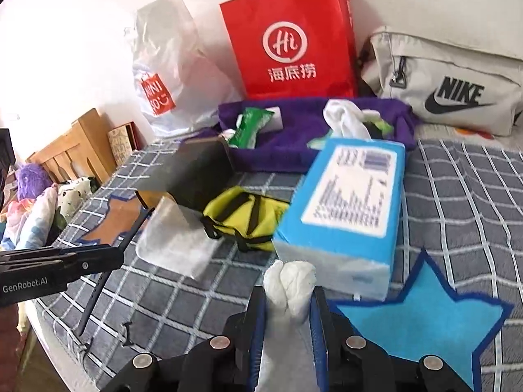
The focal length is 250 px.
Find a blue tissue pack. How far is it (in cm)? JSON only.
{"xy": [345, 209], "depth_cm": 19.1}
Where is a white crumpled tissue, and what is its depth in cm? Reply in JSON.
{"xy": [289, 291], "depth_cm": 11.5}
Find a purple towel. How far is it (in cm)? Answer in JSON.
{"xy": [303, 134], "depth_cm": 39.9}
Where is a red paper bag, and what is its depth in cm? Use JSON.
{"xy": [295, 52], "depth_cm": 38.7}
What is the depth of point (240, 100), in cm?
51.3
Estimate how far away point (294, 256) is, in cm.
19.1
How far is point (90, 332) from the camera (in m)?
0.209
